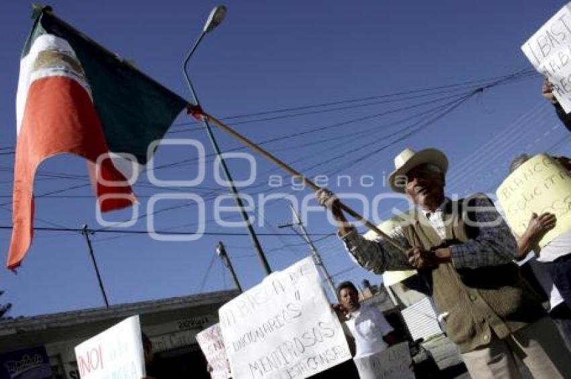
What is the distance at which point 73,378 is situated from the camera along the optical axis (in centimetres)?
1395

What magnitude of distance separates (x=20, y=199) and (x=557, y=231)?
401 cm

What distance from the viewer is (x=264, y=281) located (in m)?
4.79

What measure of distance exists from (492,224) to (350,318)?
372 centimetres

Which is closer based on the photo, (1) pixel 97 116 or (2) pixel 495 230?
(2) pixel 495 230

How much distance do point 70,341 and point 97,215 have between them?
11871mm

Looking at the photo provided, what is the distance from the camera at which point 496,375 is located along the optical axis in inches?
111

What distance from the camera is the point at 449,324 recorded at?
2.93 metres

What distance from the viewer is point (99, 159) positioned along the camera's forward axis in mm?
3902

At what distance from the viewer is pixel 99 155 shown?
392cm

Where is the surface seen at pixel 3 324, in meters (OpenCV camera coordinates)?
(-6.37, 3.05, 11.86)

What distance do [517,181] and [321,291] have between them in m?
1.88

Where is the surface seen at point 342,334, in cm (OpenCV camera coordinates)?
(44, 113, 410)

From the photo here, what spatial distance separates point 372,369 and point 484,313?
293 centimetres

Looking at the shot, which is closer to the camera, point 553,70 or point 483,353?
point 483,353

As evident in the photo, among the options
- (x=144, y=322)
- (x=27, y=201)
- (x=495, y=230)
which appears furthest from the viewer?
(x=144, y=322)

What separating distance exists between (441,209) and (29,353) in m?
13.2

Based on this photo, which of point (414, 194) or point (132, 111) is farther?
point (132, 111)

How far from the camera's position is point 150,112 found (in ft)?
14.8

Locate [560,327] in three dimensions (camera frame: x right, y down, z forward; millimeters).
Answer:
(2449, 1229, 4680)

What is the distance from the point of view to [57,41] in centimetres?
425

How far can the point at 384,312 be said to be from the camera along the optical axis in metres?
14.8

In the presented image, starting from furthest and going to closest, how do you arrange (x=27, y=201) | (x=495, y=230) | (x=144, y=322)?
(x=144, y=322) → (x=27, y=201) → (x=495, y=230)
